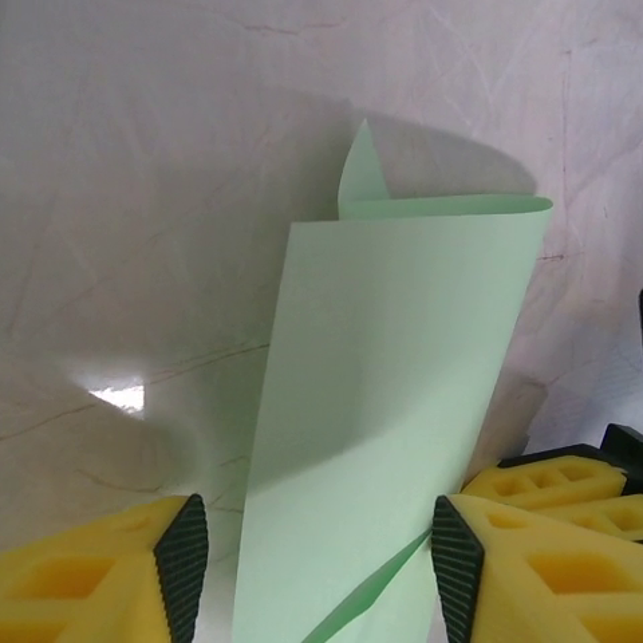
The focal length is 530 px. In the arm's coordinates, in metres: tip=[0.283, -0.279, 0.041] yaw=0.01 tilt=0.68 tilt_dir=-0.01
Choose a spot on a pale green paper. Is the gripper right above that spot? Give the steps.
Pale green paper: at (399, 300)
Going straight down, the gripper lands at: (248, 455)
Offset right in the image ≈ 0.035 m
Offset up in the image ≈ 0.028 m
Image right, in the arm's axes = (cos(yaw), sin(yaw)) = (cos(0.01), sin(0.01)) = (1.000, 0.010)
Image up, in the arm's axes = (-sin(yaw), cos(yaw)) = (-0.010, 1.000)
Move = offset right × image right + offset up × image up = 0.035 × (1.000, 0.010) + 0.028 × (-0.010, 1.000) = (0.035, 0.028) m
New position = tip + move = (0.283, -0.279) + (0.035, 0.028) = (0.318, -0.251) m
Distance to move = √(0.035² + 0.028²) = 0.045 m
Lined up (within 0.02 m)? 0.045 ≥ 0.02, so no
